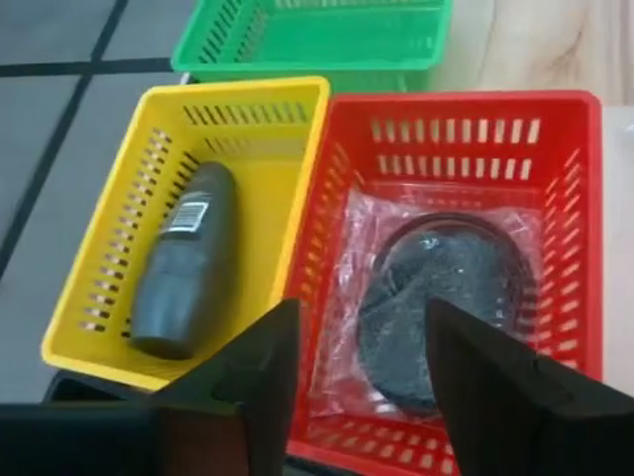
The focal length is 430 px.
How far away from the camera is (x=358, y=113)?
19.9 centimetres

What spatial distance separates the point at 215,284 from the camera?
0.698ft

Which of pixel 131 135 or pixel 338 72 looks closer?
pixel 338 72

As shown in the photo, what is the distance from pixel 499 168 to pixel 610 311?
0.262ft

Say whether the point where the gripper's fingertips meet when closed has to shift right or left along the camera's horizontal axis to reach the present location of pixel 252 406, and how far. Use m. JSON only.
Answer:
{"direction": "left", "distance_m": 0.022}

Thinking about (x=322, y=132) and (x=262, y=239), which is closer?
(x=322, y=132)

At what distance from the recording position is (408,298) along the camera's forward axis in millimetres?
178

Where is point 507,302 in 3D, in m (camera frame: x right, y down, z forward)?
(0.078, 0.026, 0.172)

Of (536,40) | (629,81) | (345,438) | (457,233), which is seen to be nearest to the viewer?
(345,438)

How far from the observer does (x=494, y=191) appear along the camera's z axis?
21.1cm

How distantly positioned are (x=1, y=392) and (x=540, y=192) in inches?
66.83

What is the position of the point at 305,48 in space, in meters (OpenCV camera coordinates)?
(-0.008, -0.132, 0.299)

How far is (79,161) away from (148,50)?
544mm

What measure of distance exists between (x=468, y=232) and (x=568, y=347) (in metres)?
0.063

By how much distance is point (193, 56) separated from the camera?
0.831 feet

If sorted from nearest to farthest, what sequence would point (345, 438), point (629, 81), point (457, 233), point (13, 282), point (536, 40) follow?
point (345, 438)
point (457, 233)
point (629, 81)
point (536, 40)
point (13, 282)

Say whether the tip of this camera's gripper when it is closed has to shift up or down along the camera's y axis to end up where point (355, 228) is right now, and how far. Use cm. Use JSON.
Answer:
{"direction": "up", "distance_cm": 2.5}

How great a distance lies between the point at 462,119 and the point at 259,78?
0.110m

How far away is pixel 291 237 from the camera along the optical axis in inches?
6.94

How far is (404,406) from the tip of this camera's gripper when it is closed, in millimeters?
87

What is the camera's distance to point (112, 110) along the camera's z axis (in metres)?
1.719

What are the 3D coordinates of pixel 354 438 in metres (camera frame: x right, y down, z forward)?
(0.014, 0.076, 0.162)

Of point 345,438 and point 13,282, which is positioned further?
point 13,282

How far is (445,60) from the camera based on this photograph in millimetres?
260

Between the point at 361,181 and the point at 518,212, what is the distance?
0.080 metres

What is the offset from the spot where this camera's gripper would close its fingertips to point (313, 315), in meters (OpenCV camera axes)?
(-0.015, 0.014, 0.081)

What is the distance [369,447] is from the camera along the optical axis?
0.151 meters
